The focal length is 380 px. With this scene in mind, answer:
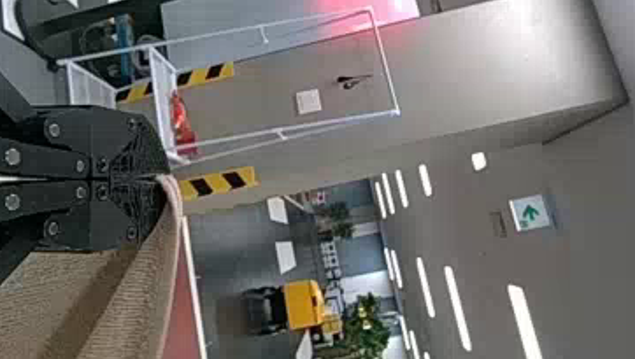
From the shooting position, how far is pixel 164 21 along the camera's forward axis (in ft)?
7.410

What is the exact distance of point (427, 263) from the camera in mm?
7581

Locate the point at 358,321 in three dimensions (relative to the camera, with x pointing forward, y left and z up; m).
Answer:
(9.127, -0.971, -3.394)

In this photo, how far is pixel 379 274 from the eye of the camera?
13109 millimetres

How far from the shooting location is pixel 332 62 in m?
2.074

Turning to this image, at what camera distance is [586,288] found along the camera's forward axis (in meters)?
2.597

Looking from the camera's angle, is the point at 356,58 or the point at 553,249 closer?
the point at 356,58

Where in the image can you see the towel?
(121, 312)

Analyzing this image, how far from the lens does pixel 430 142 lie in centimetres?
204.1

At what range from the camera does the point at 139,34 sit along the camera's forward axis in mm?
2353

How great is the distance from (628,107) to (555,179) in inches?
33.28

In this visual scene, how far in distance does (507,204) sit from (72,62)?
11.403ft

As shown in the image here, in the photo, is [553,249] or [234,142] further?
[553,249]

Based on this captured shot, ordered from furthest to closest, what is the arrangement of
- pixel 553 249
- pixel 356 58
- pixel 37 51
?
pixel 553 249, pixel 356 58, pixel 37 51

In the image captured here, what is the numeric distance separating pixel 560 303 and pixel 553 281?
0.169 m

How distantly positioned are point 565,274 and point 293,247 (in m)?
6.129

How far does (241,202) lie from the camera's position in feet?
8.606

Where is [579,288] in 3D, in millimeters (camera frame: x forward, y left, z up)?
(2684, -1794, -746)
